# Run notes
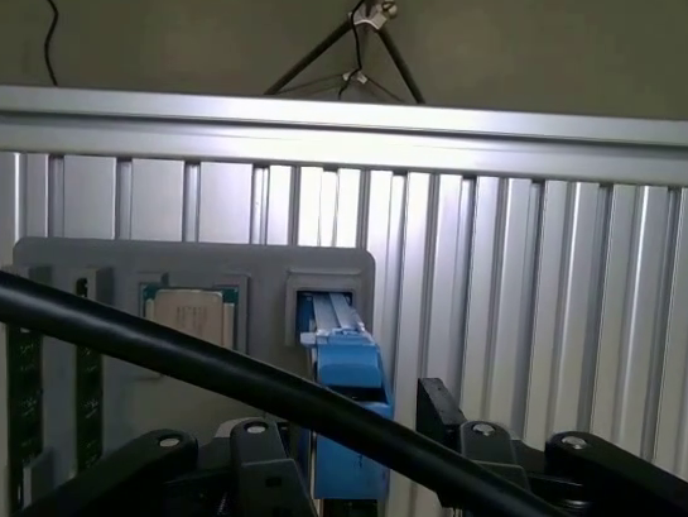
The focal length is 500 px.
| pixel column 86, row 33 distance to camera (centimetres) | 108 |
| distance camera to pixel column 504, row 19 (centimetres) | 115 |
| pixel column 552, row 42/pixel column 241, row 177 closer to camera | pixel column 241, row 177 |
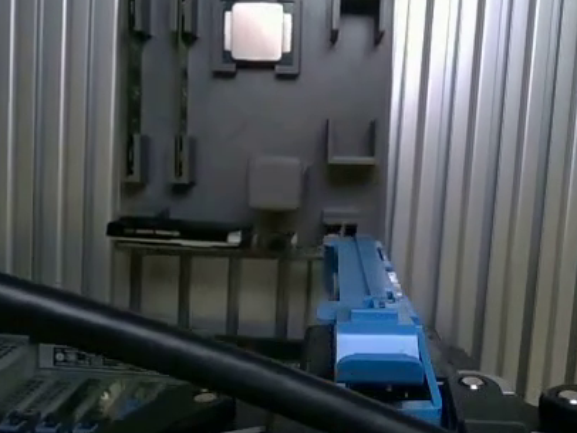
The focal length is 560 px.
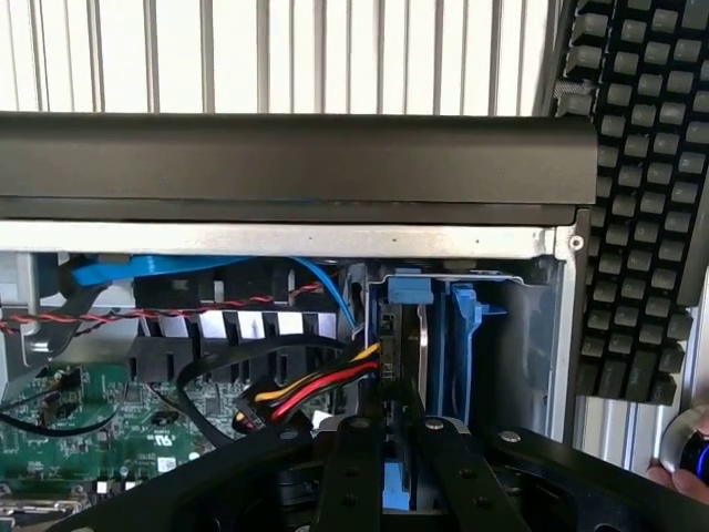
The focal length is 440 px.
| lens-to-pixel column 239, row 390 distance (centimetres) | 32 |
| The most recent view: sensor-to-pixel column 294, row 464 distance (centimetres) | 10 |
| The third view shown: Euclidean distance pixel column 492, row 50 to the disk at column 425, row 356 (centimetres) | 24 |
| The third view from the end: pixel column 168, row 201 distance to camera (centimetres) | 28 |
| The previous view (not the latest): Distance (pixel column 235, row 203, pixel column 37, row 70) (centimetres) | 19 |
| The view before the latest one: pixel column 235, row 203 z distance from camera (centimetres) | 43 |
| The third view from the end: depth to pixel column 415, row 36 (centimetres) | 113 |
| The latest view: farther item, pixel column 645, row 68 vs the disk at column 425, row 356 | pixel column 645, row 68 |
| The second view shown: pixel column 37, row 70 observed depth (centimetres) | 44 |
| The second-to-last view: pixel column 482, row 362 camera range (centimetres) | 45 |
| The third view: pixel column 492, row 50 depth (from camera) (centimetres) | 31 |
